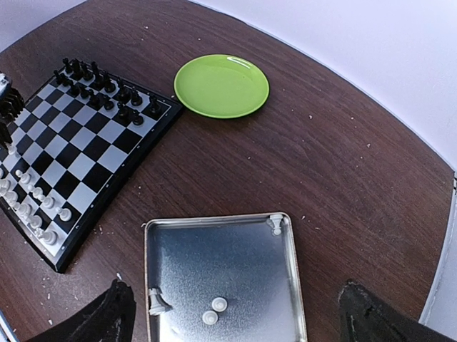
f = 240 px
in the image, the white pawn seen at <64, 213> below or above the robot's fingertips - Above.
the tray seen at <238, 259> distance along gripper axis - 13.5cm.
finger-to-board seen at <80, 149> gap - 29.7cm.
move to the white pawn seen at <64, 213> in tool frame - 20.1cm left, 5.7cm down and 13.4cm forward.
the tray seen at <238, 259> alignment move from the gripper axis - 0.6cm right and 11.1cm down.
